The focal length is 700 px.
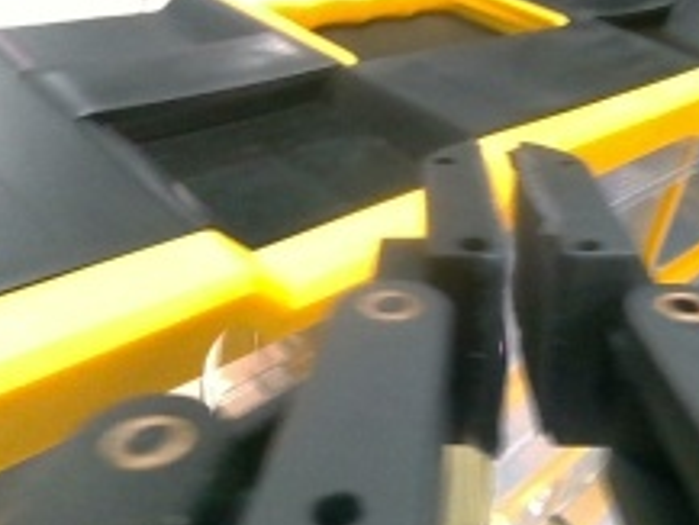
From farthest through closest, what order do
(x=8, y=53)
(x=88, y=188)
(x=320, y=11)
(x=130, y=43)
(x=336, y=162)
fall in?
(x=320, y=11) > (x=130, y=43) > (x=8, y=53) > (x=336, y=162) > (x=88, y=188)

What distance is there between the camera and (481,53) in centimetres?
22.0

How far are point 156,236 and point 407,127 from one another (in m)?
0.075

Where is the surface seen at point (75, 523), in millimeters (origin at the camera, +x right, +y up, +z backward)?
(-21, -20, -58)

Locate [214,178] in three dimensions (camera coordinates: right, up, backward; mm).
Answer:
(-29, 18, -159)

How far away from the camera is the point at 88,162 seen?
14.5 cm

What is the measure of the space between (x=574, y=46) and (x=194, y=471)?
0.216 meters

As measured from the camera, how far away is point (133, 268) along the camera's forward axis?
0.118 meters

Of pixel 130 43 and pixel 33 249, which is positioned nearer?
pixel 33 249

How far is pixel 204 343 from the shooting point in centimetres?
11.8

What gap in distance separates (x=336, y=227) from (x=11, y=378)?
65 millimetres

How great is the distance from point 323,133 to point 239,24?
67 millimetres

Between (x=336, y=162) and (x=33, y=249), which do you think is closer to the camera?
(x=33, y=249)

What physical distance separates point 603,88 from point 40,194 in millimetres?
154

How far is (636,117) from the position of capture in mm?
192

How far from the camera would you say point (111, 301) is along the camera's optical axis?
112 millimetres

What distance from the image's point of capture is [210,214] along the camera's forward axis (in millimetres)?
146

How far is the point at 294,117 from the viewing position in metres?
0.189

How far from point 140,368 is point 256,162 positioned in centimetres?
6.8

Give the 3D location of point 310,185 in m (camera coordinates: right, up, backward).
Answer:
(-0.008, 0.017, -0.160)

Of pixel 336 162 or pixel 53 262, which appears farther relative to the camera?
pixel 336 162

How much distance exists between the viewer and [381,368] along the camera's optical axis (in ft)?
0.228

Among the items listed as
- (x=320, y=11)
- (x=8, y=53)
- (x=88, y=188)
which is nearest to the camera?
(x=88, y=188)
